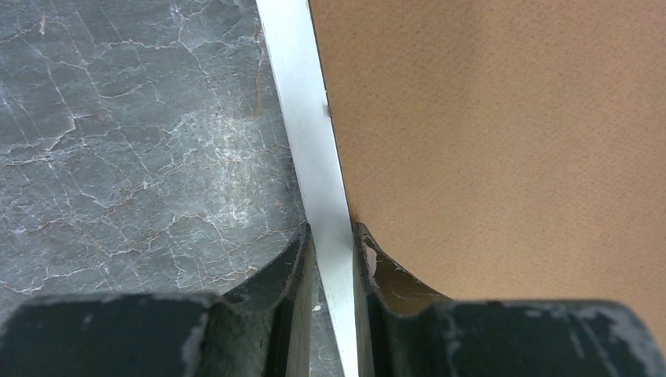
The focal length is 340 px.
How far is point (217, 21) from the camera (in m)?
0.14
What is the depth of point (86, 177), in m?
0.15
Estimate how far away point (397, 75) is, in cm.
14.1
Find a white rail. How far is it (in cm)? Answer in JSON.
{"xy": [314, 141], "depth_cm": 14.8}
